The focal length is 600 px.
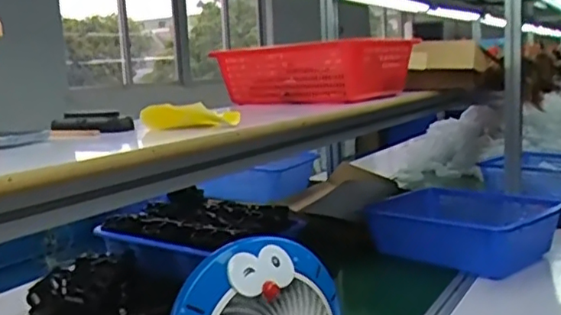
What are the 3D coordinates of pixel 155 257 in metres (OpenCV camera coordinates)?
(-0.246, 0.197, 1.187)

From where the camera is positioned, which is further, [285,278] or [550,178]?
[550,178]

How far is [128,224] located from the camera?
1.238m

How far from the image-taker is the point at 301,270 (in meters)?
0.755

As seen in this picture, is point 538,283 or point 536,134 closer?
point 538,283

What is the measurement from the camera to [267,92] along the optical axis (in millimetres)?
1243

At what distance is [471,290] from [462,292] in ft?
0.066

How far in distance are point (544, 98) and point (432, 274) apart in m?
0.695

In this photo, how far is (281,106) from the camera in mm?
1254

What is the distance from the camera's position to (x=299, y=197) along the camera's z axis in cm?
183.0

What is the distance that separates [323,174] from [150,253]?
734mm

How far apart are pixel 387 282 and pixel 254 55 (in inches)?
26.23

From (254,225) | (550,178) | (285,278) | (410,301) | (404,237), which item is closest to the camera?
(285,278)

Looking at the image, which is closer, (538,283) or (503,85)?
(538,283)

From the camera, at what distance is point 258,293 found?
673mm

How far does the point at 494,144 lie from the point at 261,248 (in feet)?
5.735

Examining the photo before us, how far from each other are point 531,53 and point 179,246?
3.188ft

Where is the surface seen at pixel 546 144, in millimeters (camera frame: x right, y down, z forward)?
(1019, -48, 2309)

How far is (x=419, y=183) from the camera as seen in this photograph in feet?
7.253

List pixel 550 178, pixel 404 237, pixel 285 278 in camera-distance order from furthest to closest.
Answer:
pixel 550 178
pixel 404 237
pixel 285 278

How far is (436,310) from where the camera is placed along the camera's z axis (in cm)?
125.9

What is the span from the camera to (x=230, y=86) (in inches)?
51.75

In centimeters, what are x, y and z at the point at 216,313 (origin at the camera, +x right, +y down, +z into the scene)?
(-7.1, 17.4, 66.8)
